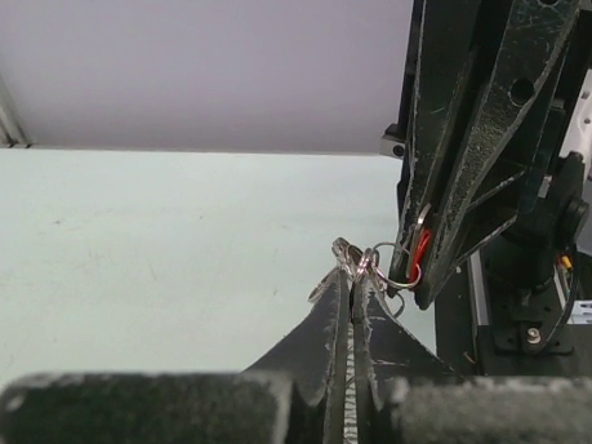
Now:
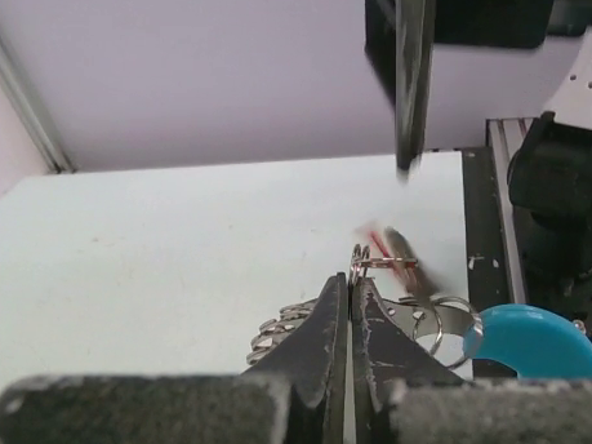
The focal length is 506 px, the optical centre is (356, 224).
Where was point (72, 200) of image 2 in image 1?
[30, 177]
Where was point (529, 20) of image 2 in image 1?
moved
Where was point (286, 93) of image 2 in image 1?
[261, 85]
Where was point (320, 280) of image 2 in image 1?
[292, 277]
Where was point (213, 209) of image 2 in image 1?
[182, 198]
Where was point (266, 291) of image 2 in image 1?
[238, 285]
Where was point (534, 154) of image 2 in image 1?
[508, 176]
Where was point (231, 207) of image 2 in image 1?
[201, 197]
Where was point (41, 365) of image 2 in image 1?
[3, 351]
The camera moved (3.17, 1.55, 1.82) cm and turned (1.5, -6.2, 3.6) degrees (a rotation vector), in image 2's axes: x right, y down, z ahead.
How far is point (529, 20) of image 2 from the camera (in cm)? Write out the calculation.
In image 1: it moved, so can't triangulate
Depth ≈ 16.6 cm
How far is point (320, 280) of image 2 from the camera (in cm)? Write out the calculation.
In image 1: (292, 277)
Lens distortion: small
With the camera's turn undone = (292, 277) rotated by (-1.5, 6.2, -3.6) degrees = (351, 292)
Shift in x = 351 - 320 = 31 px
Pixels from centre = 351 - 356 = -5 px
Depth = (focal length × move right - pixels from centre × move ahead) / shift = (506 × 3.17 - (-5) × 1.82) / 31 = (1604.02 - (-9.1)) / 31 = 1613.12 / 31 = 52.0 cm
